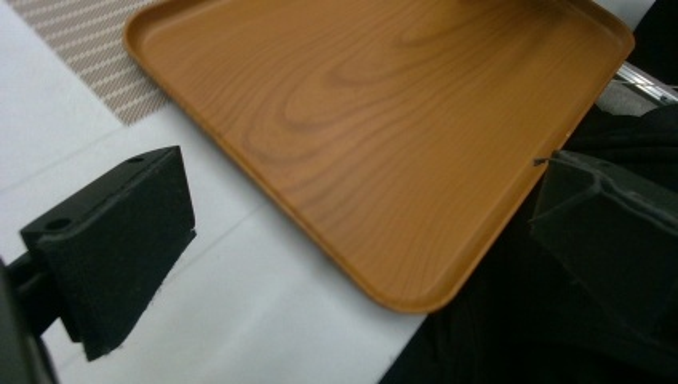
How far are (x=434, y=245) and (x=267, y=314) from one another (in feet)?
0.329

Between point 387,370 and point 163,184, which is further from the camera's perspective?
point 387,370

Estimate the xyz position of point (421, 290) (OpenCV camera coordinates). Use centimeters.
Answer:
(4.5, 5.3, 18.9)

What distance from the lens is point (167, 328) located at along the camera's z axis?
16.1 cm

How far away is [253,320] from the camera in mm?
170

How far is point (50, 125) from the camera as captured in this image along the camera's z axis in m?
0.196

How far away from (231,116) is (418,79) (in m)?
0.141

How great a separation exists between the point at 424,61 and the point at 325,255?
0.578 feet

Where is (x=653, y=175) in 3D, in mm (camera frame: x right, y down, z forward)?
(207, -11, 227)

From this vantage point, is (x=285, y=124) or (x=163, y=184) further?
(x=285, y=124)

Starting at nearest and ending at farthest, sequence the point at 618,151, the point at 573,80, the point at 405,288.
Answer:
1. the point at 405,288
2. the point at 618,151
3. the point at 573,80

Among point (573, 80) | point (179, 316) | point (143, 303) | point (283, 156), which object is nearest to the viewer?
point (143, 303)

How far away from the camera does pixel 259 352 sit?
0.537 feet

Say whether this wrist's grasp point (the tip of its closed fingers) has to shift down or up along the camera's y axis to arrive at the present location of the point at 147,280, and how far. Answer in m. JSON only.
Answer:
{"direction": "down", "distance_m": 0.023}

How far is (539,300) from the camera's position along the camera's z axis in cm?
21.9

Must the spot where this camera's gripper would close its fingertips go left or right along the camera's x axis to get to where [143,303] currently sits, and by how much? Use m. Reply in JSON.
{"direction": "left", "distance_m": 0.045}

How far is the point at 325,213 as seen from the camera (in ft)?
0.653

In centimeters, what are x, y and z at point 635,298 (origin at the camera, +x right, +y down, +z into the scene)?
(5.5, 2.0, 6.4)

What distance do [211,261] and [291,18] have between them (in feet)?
0.636

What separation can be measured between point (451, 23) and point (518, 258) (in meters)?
0.205

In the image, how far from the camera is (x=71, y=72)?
0.214 metres

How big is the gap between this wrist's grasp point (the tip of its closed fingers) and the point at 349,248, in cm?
9.2

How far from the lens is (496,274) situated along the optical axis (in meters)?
0.248

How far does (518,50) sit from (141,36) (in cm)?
29.9

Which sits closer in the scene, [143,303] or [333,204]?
[143,303]

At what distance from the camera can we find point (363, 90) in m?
0.247

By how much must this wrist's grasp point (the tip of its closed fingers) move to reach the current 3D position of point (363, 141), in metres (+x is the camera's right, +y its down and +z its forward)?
(0.011, -0.028, 0.119)
